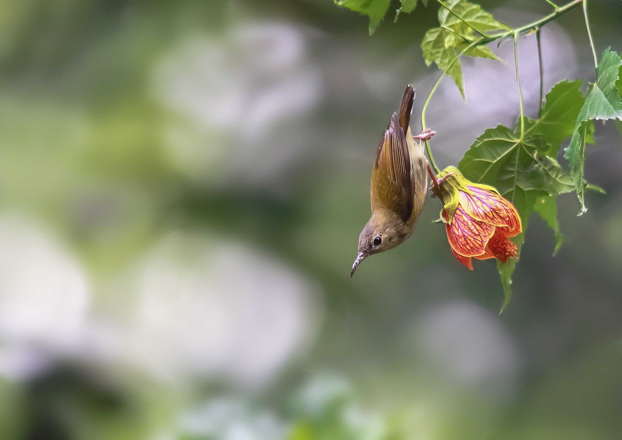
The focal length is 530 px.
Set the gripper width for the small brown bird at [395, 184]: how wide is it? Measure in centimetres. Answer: Just about 2.9 cm.
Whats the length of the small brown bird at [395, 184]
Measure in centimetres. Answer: I make the small brown bird at [395, 184] about 10.2 cm.
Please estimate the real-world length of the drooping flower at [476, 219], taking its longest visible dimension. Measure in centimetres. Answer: Roughly 5.0 cm at its longest.
